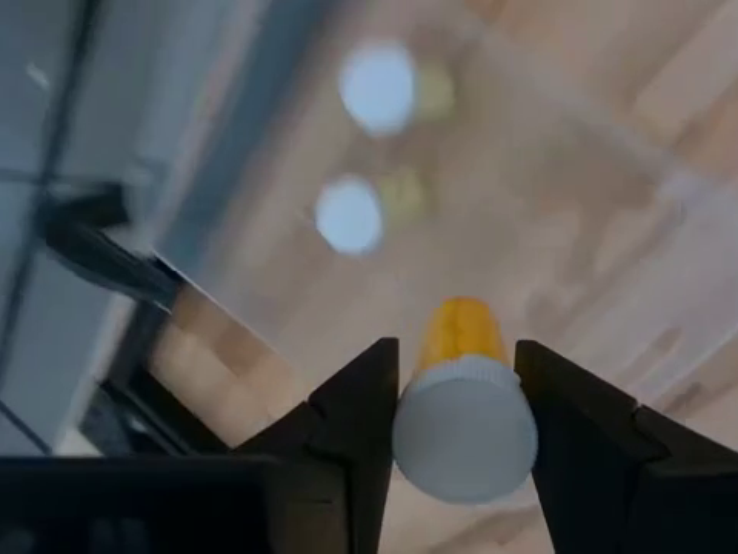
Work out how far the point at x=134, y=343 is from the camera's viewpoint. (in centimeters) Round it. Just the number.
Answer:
34
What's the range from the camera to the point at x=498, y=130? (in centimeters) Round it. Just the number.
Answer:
21
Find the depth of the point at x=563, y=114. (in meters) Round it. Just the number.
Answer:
0.20
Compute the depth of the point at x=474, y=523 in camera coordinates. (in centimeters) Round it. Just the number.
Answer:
29
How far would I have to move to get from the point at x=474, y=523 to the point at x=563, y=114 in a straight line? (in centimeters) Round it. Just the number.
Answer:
23
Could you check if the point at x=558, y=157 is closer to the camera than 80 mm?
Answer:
no
